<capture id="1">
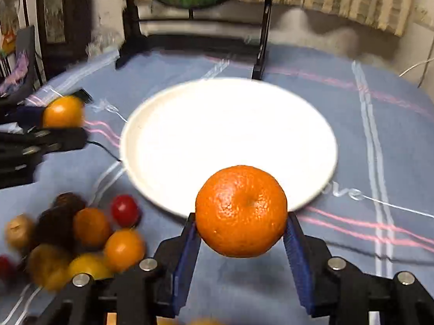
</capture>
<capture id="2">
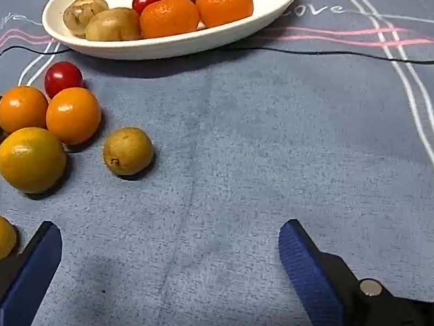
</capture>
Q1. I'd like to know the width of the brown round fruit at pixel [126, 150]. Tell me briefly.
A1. Close to 2.7 centimetres.

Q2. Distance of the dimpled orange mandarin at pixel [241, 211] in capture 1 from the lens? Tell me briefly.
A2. Somewhere near 10.0 centimetres.

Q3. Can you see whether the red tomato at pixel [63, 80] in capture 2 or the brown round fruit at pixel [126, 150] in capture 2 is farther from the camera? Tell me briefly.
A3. The red tomato, by depth.

